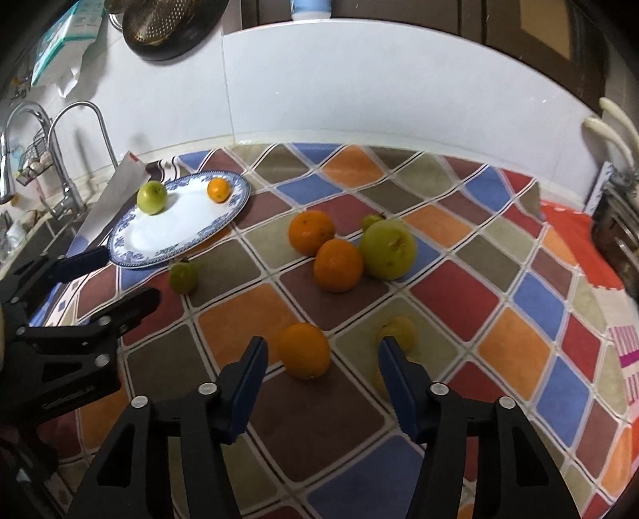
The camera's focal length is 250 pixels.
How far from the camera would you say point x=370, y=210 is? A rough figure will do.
27 cm

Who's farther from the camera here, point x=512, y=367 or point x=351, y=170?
Point x=351, y=170

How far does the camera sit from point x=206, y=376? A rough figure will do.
15 cm

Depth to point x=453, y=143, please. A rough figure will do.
31 cm

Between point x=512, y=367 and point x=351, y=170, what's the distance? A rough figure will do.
31 cm

